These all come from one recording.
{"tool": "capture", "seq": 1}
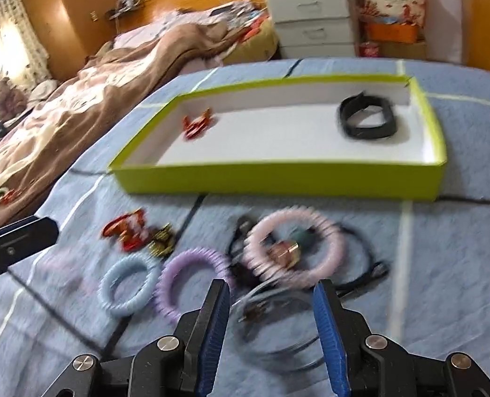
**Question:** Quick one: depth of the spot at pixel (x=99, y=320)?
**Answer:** About 17.0 cm.

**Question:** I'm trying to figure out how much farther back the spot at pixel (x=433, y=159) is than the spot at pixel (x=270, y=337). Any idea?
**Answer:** About 2.9 cm.

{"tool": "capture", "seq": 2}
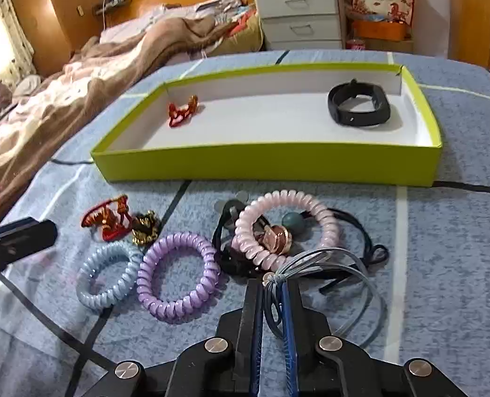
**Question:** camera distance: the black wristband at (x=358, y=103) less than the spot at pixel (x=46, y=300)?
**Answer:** No.

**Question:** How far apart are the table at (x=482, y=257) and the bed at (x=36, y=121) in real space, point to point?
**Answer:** About 102.0 cm.

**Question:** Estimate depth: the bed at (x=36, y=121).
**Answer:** About 70.7 cm.

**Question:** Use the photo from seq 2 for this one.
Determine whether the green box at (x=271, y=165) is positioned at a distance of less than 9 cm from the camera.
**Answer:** No.

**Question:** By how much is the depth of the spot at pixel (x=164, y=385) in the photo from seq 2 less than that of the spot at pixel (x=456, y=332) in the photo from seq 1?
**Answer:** 4.3 cm.

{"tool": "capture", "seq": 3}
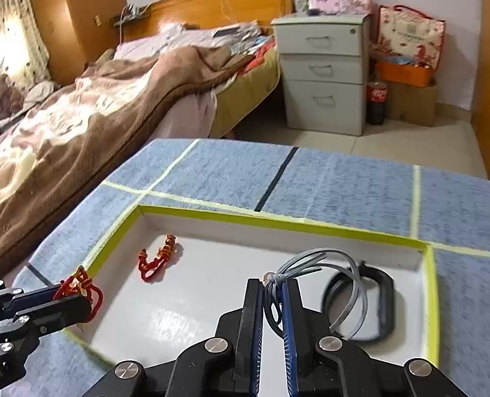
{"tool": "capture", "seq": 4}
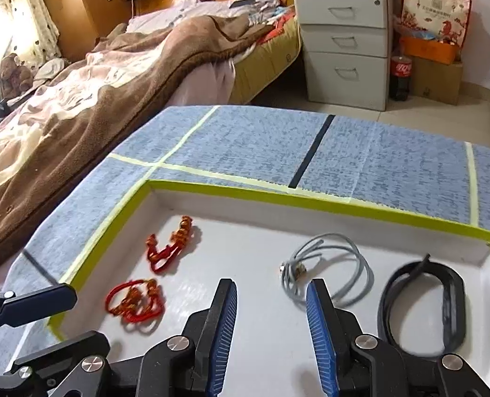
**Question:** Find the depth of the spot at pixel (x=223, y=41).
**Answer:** About 97.9 cm.

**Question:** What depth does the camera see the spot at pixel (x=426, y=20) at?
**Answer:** About 97.7 cm.

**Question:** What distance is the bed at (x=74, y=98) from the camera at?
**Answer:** About 91.8 cm.

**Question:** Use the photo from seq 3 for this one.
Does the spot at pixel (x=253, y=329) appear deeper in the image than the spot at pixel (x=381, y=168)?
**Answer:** No.

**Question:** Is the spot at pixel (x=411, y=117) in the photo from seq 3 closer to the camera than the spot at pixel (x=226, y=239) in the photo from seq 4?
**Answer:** No.

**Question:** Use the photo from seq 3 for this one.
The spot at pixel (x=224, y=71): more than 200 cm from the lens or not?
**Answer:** No.

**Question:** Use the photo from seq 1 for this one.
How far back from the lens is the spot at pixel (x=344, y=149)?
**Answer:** About 22.8 cm.

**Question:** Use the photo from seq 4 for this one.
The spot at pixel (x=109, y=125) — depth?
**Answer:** About 60.7 cm.

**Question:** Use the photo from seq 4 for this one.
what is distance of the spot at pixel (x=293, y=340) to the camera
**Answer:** About 15.1 cm.

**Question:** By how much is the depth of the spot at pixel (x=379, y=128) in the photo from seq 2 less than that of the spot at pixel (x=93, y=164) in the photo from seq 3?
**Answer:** 40.5 cm.

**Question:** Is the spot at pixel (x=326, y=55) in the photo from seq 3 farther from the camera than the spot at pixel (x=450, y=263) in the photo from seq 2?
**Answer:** Yes.

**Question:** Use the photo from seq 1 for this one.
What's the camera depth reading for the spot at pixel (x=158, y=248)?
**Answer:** About 20.2 cm.

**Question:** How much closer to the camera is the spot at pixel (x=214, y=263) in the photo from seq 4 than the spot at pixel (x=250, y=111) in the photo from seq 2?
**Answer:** 7.9 cm.

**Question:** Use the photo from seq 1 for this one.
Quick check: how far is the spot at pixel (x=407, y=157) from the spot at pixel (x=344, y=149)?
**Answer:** About 5.3 cm.

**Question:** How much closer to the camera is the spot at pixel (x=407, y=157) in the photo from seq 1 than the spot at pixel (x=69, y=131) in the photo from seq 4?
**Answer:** 44.1 cm.

